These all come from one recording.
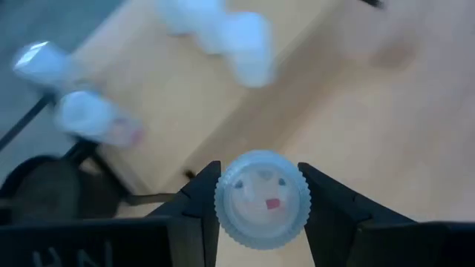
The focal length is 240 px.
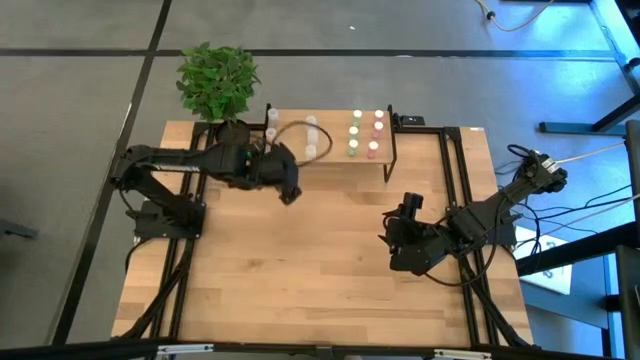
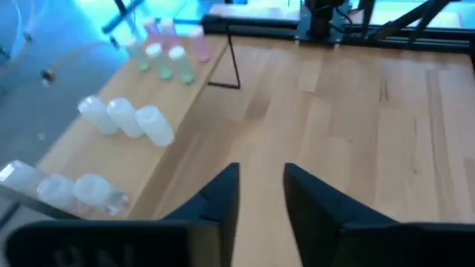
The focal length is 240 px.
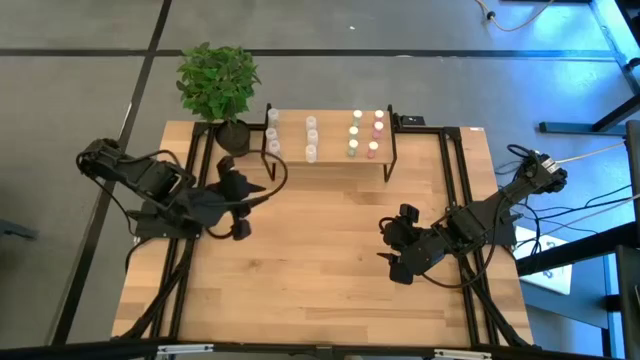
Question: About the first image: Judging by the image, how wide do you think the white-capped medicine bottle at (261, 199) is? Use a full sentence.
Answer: To grasp the white-capped medicine bottle at (261, 199), the gripper must open about 3.4 centimeters.

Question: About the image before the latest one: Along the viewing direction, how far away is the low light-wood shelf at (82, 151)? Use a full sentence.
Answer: In camera coordinates, the low light-wood shelf at (82, 151) has a depth of 37.5 centimeters.

